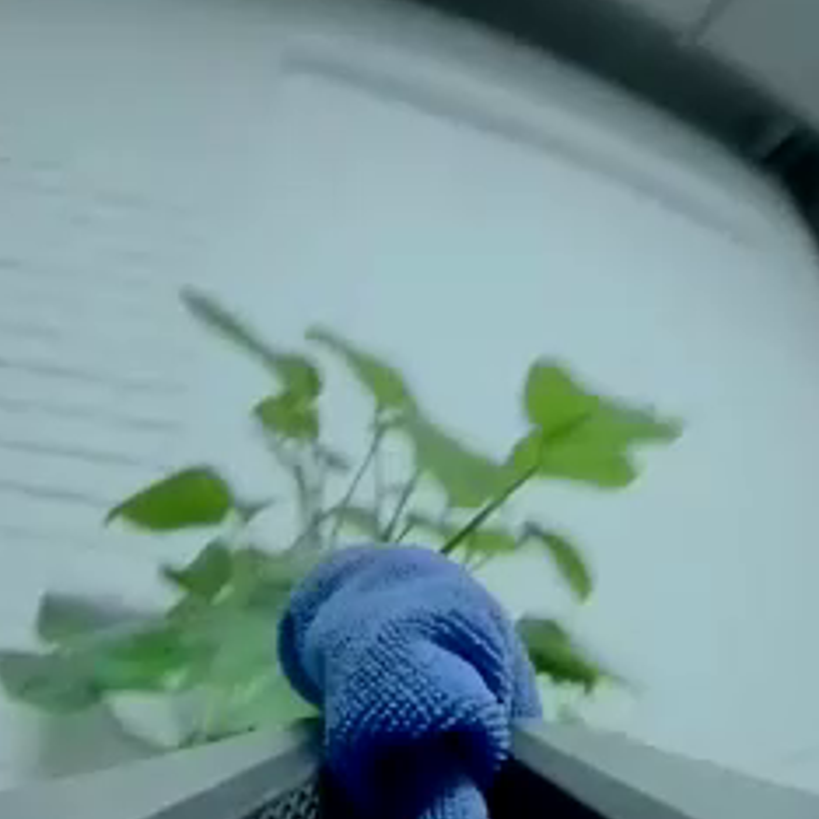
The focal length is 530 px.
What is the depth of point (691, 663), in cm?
102.3
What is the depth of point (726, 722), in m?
1.001
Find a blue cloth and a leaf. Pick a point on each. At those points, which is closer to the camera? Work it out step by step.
Blue cloth: pixel (411, 659), depth ~ 8.5 cm
Leaf: pixel (194, 498), depth ~ 50.1 cm
Depths: 8.5 < 50.1
Answer: blue cloth
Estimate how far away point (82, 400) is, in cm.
78.2
